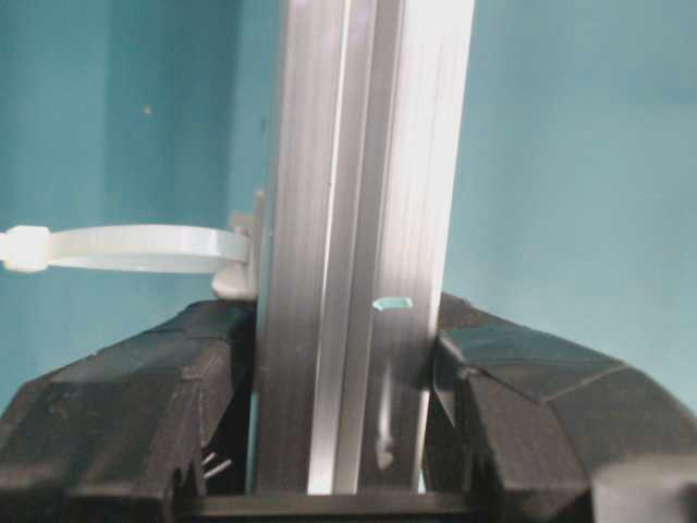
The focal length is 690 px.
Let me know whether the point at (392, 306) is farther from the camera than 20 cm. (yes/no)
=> no
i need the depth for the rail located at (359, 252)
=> 11.0 cm
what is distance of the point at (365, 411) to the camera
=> 11.3 cm
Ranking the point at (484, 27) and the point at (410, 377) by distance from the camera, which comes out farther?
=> the point at (484, 27)
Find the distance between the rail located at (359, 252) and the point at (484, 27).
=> 23.7 cm
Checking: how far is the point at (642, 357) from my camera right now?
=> 34.7 cm
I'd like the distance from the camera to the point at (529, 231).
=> 33.3 cm
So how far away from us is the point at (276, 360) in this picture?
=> 11.0 cm
